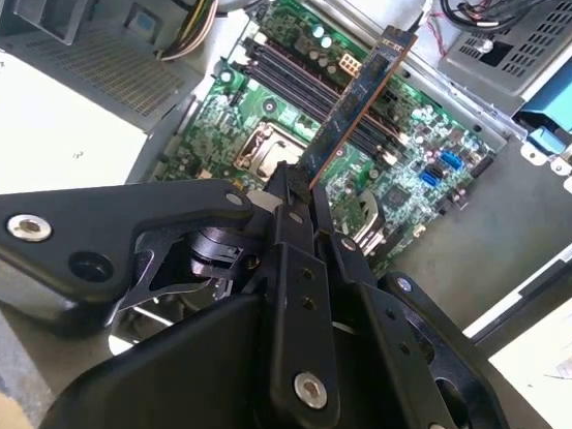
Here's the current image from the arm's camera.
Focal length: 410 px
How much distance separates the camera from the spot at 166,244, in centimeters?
9.4 centimeters.
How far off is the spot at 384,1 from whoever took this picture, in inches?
12.7 inches.
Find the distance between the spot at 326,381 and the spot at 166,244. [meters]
0.048 meters.
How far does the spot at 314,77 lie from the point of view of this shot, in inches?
12.2 inches.
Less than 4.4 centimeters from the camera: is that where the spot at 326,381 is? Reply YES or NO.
NO.
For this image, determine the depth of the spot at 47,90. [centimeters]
20.7 centimeters.
